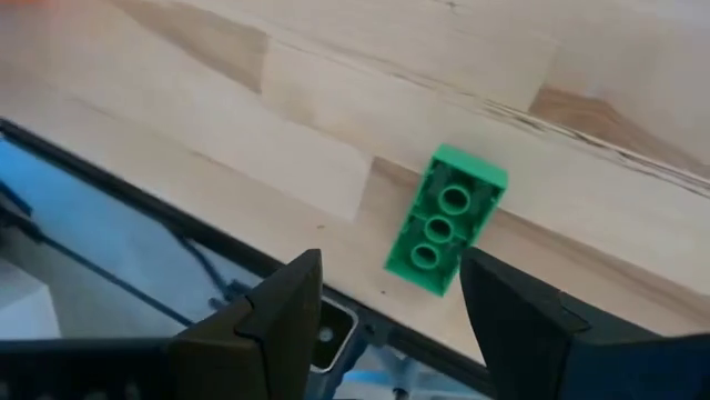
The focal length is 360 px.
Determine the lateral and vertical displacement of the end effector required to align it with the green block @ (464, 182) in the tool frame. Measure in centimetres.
In the wrist camera view, aligning the jaws with the green block takes a move of 3.1cm to the right and 1.1cm up.
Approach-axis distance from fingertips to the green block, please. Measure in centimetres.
The approach depth from the fingertips to the green block is about 4.4cm.
